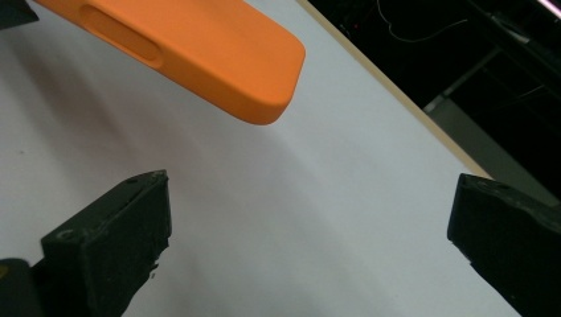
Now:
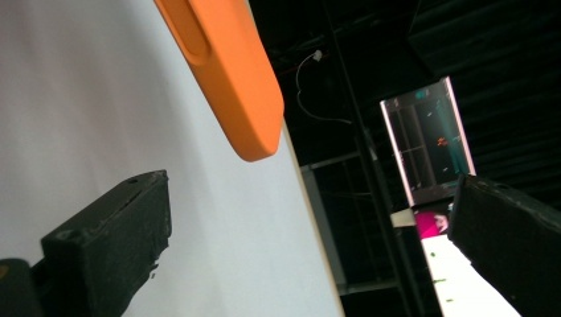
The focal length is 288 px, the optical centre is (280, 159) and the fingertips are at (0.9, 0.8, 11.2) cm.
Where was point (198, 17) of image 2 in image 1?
[134, 28]
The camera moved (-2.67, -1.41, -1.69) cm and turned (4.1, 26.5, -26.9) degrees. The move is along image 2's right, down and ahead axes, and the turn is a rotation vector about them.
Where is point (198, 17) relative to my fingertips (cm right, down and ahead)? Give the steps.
Match in image 1: (134, 28)
Lens distortion: small
Without the rotation = (134, 28) rotated by (-4.1, -26.5, 26.9) degrees = (33, -95)
Disparity in x = 33 - 198 = -165 px
Pixels from centre = 33 - 280 = -247 px
Depth = (focal length * move right - pixels from centre * move ahead) / disparity = (288 * (-2.67) - (-247) * (-1.69)) / (-165) = (-768.96 - 417.43) / (-165) = -1186.39 / (-165) = 7.2 cm
Right of the camera = (x - centre x) * depth / focal length = (198 - 280) * 7.2 / 288 = -2.0 cm
Down from the camera = (y - centre y) * depth / focal length = (17 - 159) * 7.2 / 288 = -3.5 cm
From the fingertips = (right, down, depth) - fingertips = (-2.0, -3.5, 7.2) - (0.9, 0.8, 11.2) = (-2.9, -4.3, -4.0) cm
If I closed now, would that point be between the fingertips? no
